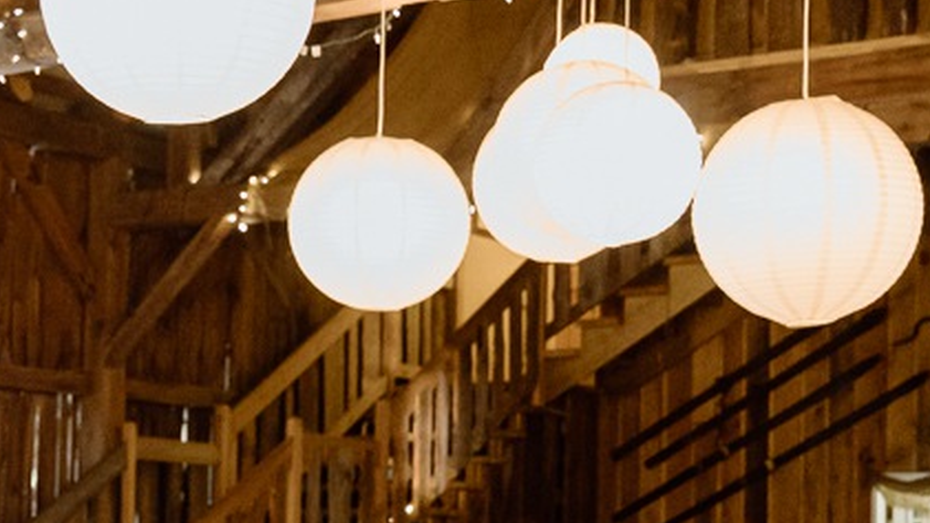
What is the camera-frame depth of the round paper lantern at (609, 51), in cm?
647.3
